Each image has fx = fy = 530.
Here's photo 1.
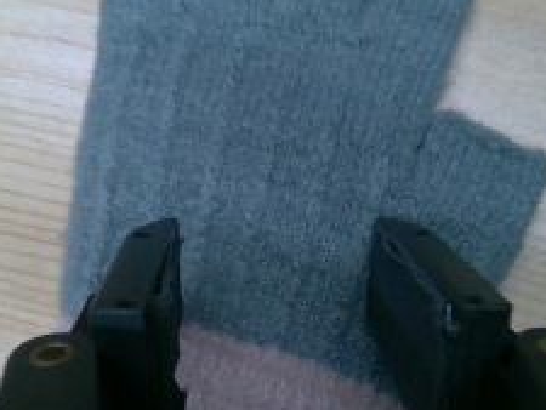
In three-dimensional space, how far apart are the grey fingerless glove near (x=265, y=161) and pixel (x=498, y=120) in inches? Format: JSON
{"estimate_in": 2.4}
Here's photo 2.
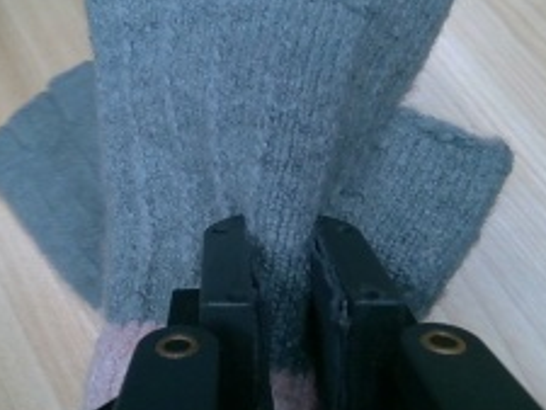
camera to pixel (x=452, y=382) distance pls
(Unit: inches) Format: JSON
{"estimate_in": 2.5}
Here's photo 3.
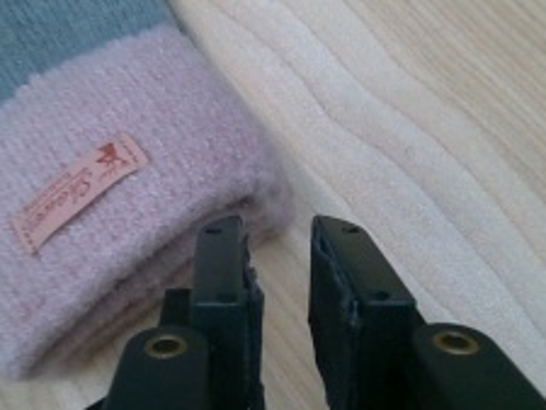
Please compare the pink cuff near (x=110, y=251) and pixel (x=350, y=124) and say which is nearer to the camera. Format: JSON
{"estimate": "pink cuff near (x=110, y=251)"}
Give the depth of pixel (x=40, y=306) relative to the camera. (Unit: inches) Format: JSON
{"estimate_in": 4.4}
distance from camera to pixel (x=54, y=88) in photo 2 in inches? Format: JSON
{"estimate_in": 9.4}
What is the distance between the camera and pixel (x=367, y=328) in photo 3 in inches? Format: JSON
{"estimate_in": 2.9}
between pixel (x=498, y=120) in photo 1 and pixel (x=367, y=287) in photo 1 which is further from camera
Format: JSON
{"estimate": "pixel (x=498, y=120) in photo 1"}
